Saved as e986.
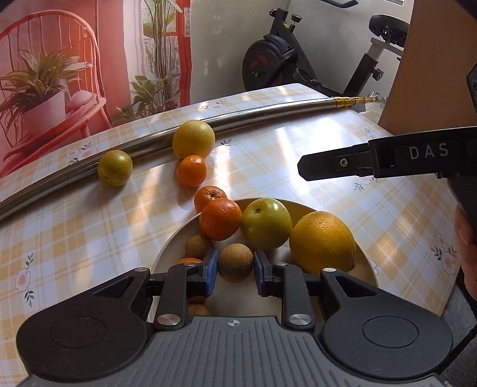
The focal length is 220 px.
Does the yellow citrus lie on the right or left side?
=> Right
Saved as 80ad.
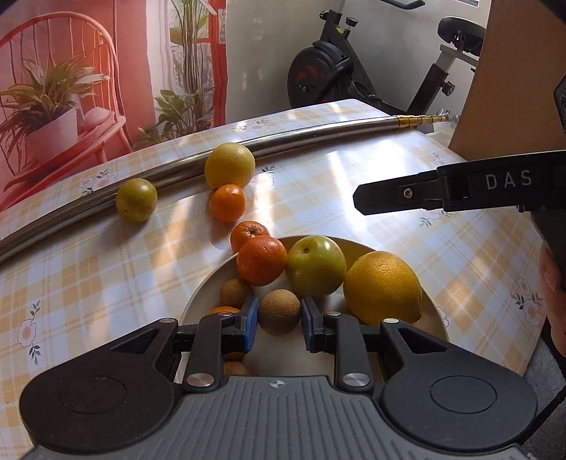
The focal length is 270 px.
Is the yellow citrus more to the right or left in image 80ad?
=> Right
